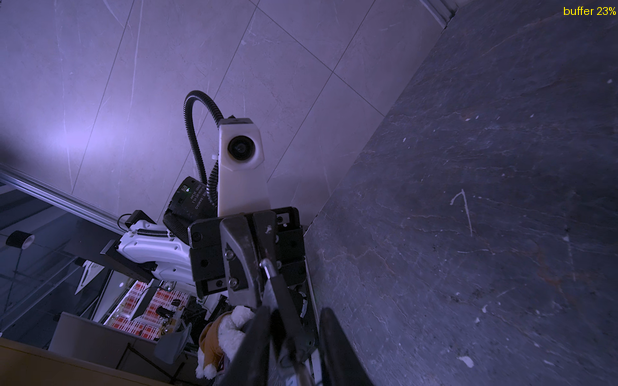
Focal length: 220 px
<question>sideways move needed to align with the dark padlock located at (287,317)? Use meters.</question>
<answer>left by 0.002</answer>
